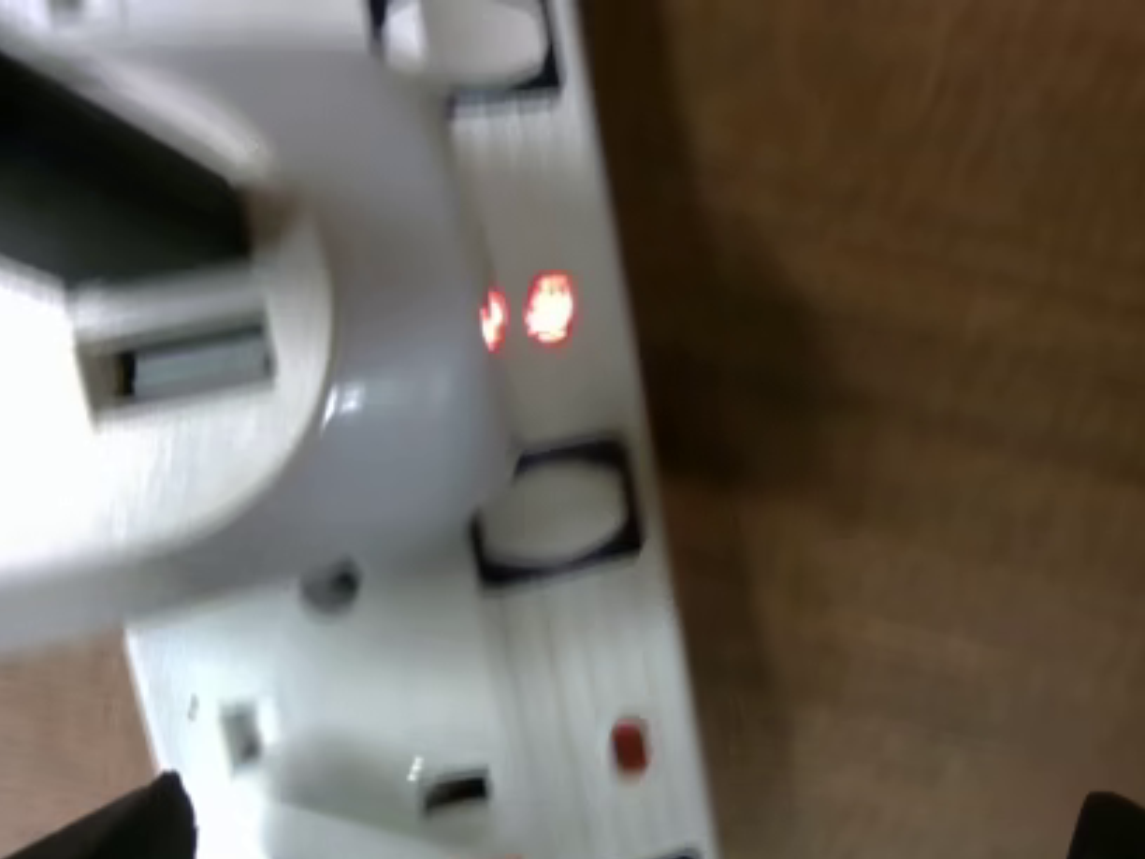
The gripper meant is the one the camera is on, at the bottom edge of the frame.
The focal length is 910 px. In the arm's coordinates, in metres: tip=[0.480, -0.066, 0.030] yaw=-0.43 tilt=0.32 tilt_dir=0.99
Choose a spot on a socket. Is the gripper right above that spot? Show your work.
Socket: pixel (557, 731)
Where the gripper would land: (624, 777)
Offset right in the picture ≈ -0.008 m
Offset up in the picture ≈ 0.006 m
Picture right, in the arm's axes = (cos(yaw), sin(yaw)) = (cos(-0.43), sin(-0.43)) = (0.909, -0.417)
Picture up, in the arm's axes = (-sin(yaw), cos(yaw)) = (0.417, 0.909)
Move = offset right × picture right + offset up × picture up = -0.008 × (0.909, -0.417) + 0.006 × (0.417, 0.909) = (-0.005, 0.009) m
Target = tip + move = (0.480, -0.066) + (-0.005, 0.009) = (0.475, -0.057) m
Distance to move = √((-0.005)² + 0.009²) = 0.010 m
Lined up (within 0.02 m)? 0.010 < 0.02, so yes
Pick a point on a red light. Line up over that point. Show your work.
Red light: pixel (557, 310)
Where the gripper would land: (624, 777)
Offset right in the picture ≈ -0.008 m
Offset up in the picture ≈ 0.055 m
Picture right, in the arm's axes = (cos(yaw), sin(yaw)) = (cos(-0.43), sin(-0.43)) = (0.909, -0.417)
Picture up, in the arm's axes = (-sin(yaw), cos(yaw)) = (0.417, 0.909)
Move = offset right × picture right + offset up × picture up = -0.008 × (0.909, -0.417) + 0.055 × (0.417, 0.909) = (0.016, 0.053) m
Target = tip + move = (0.480, -0.066) + (0.016, 0.053) = (0.496, -0.013) m
Distance to move = √(0.016² + 0.053²) = 0.055 m
Lined up to begin with (within 0.02 m)? 0.055 ≥ 0.02, so no
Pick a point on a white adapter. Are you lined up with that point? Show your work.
White adapter: pixel (51, 310)
Where the gripper would land: (624, 777)
Offset right in the picture ≈ -0.044 m
Offset up in the picture ≈ 0.051 m
Picture right, in the arm's axes = (cos(yaw), sin(yaw)) = (cos(-0.43), sin(-0.43)) = (0.909, -0.417)
Picture up, in the arm's axes = (-sin(yaw), cos(yaw)) = (0.417, 0.909)
Move = offset right × picture right + offset up × picture up = -0.044 × (0.909, -0.417) + 0.051 × (0.417, 0.909) = (-0.019, 0.065) m
Target = tip + move = (0.480, -0.066) + (-0.019, 0.065) = (0.461, -0.001) m
Distance to move = √((-0.019)² + 0.065²) = 0.068 m
Lined up (within 0.02 m)? 0.068 ≥ 0.02, so no
